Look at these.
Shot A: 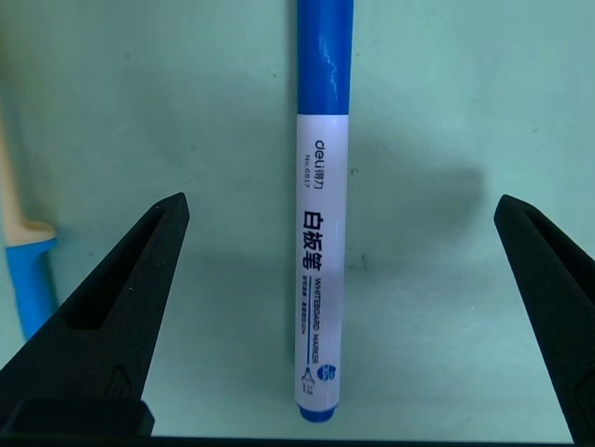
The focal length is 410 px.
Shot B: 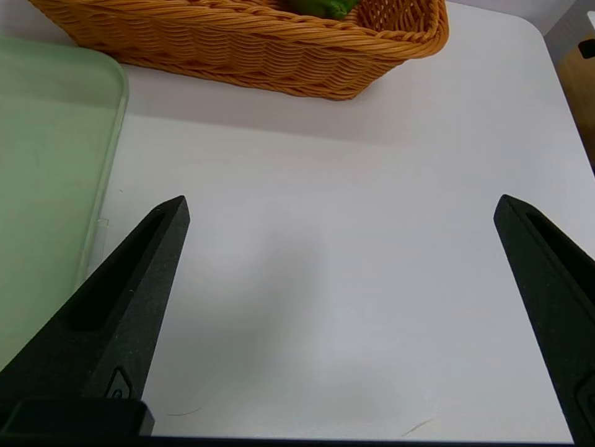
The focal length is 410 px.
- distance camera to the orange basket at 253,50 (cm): 28.0
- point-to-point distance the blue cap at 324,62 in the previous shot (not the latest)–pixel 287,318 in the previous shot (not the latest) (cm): 8.9
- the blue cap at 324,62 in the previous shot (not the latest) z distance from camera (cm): 11.5
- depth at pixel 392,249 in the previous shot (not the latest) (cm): 14.3
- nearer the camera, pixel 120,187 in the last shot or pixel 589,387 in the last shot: pixel 589,387 in the last shot
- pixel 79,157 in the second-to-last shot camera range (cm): 13.7
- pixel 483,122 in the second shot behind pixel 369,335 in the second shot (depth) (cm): 11.4
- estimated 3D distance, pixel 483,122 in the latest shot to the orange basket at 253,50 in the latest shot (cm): 22.2
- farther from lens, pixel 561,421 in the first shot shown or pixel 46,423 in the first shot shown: pixel 561,421 in the first shot shown
